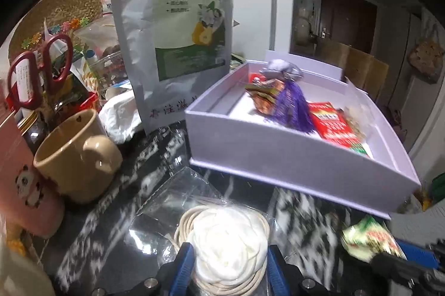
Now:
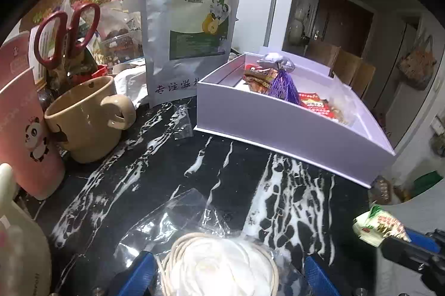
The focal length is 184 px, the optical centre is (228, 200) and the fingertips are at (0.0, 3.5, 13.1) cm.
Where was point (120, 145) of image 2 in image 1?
[115, 181]
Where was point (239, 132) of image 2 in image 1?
[239, 165]
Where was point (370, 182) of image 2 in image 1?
[391, 212]
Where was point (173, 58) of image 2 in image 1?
[163, 78]
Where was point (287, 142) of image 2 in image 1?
[294, 175]
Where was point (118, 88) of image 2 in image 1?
[107, 120]
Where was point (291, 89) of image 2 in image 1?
[300, 103]
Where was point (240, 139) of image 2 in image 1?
[240, 173]
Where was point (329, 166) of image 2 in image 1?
[344, 198]
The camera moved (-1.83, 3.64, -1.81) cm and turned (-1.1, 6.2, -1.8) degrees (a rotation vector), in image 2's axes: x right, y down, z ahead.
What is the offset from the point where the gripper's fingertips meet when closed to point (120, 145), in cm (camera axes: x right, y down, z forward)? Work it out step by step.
Same point in image 1: (115, 181)
Lens distortion: significant, but it mostly cancels in the depth
Without the rotation = (115, 181) rotated by (1.1, -6.2, 1.8) degrees = (86, 172)
Parallax in x = 86 - 120 = -34 px
Pixels from centre = 86 - 228 = -142 px
Depth = (focal length × move right - pixels from centre × move ahead) / parallax = (184 × (-1.83) - (-142) × (-1.81)) / (-34) = (-336.72 - 257.02) / (-34) = -593.74 / (-34) = 17.5 cm
Right of the camera ≈ -12.1 cm
Down from the camera ≈ -6.3 cm
Offset = (right, down, depth) - fingertips = (-12.1, -6.3, 17.5) - (0.0, 3.5, 13.1) = (-12.1, -9.8, 4.4) cm
Between the fingers? no
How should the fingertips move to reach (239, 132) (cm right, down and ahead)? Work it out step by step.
Same point in image 1: (239, 165)
Lens distortion: too large to triangulate
Depth by eye ≈ 18.1 cm
Right of the camera ≈ 1.2 cm
Down from the camera ≈ -7.1 cm
Offset = (right, down, depth) - fingertips = (1.2, -7.1, 18.1) - (0.0, 3.5, 13.1) = (1.2, -10.6, 5.0) cm
Between the fingers? no
